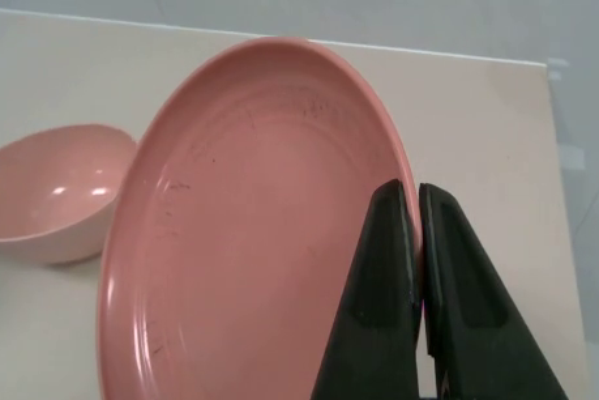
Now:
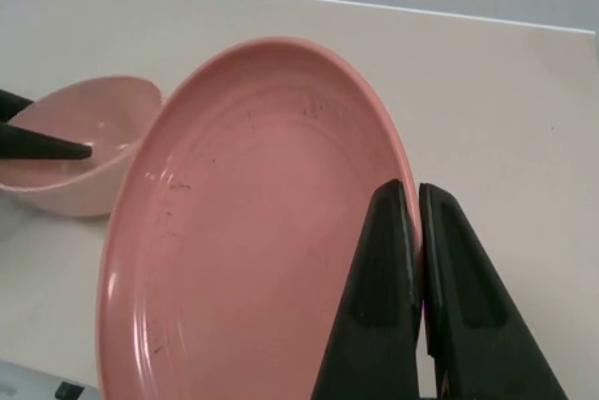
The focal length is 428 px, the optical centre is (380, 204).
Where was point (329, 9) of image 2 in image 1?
hidden
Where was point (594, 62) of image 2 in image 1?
[546, 92]
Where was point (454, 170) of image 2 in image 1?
hidden
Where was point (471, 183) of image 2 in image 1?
hidden
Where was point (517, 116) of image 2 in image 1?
[476, 145]
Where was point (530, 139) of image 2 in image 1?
[488, 166]
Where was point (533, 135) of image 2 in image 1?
[491, 162]
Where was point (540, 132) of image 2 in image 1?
[498, 159]
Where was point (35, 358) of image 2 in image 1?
out of view
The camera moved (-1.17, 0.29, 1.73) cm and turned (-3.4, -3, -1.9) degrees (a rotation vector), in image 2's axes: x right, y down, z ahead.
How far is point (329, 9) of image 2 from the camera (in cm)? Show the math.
In image 1: hidden, so can't triangulate
Estimated depth ≈ 66.0 cm
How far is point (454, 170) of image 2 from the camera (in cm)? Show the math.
In image 1: hidden, so can't triangulate
Estimated depth ≈ 44.5 cm
